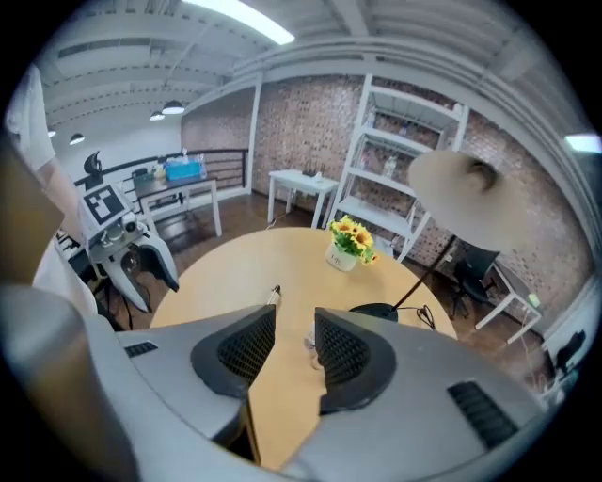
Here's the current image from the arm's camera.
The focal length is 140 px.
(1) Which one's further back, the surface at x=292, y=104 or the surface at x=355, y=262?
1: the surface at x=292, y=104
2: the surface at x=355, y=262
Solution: 1
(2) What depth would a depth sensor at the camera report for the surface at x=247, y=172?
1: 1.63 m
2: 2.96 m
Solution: 2
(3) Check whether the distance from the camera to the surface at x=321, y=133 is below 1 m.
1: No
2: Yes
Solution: 1
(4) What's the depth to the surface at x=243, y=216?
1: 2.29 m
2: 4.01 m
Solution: 1
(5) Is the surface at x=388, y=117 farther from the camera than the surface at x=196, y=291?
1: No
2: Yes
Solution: 2
